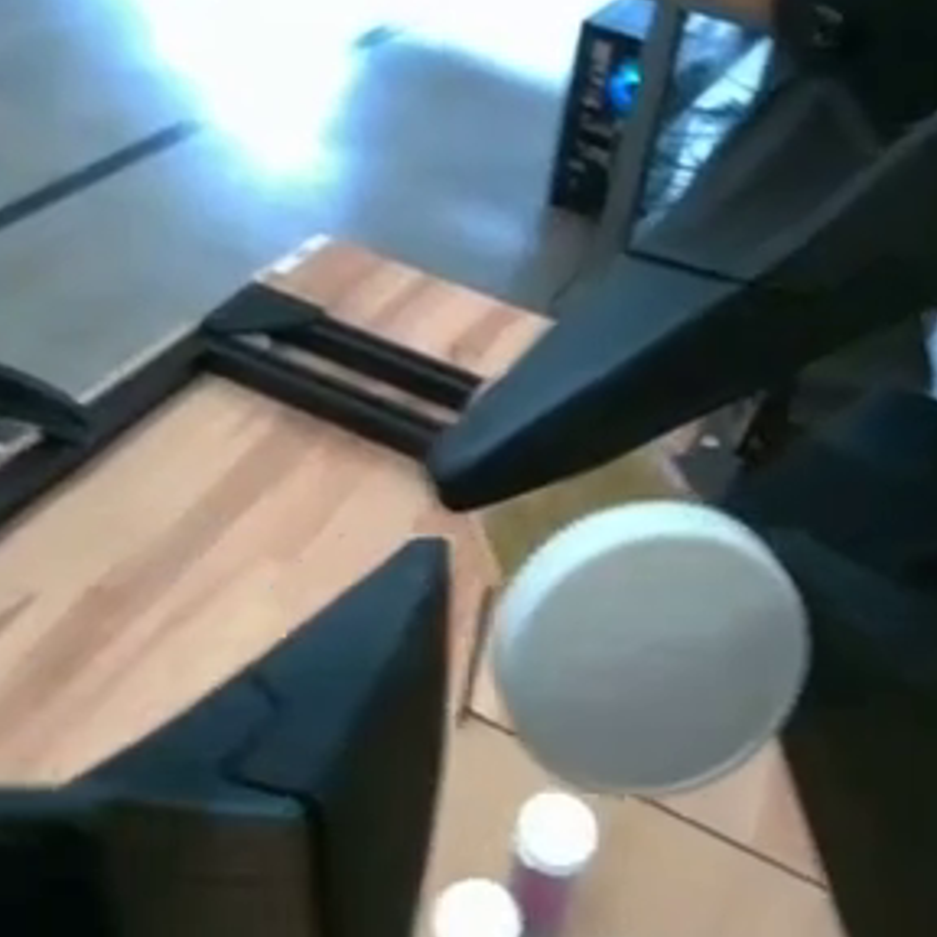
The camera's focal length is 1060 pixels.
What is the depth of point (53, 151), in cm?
264.7
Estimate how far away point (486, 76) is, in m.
3.43
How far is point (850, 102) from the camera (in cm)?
12.8
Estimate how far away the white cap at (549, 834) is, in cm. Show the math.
Physical size: about 2.7 cm
Edge pixels: (515, 834), (597, 834)
Apparent size = 597 - 515 = 82 px
Depth = focal length * physical size / apparent size = 1060 * 2.7 / 82 = 34.9 cm
